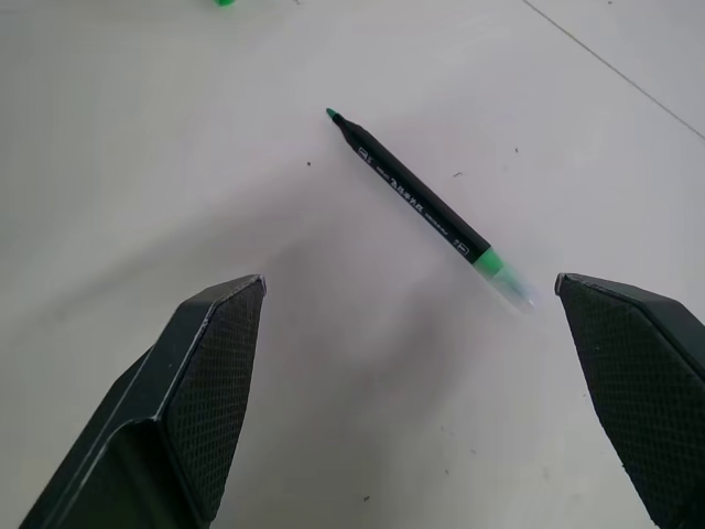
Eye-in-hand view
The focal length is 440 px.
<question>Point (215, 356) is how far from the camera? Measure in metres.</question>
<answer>0.072 m</answer>
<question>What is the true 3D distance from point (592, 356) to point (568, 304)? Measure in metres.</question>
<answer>0.015 m</answer>
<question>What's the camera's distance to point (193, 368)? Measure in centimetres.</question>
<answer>6.4 cm</answer>
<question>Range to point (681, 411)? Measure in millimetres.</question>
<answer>63 mm</answer>
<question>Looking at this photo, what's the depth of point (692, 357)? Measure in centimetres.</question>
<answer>6.2 cm</answer>
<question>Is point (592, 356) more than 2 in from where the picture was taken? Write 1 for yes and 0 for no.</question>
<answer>1</answer>
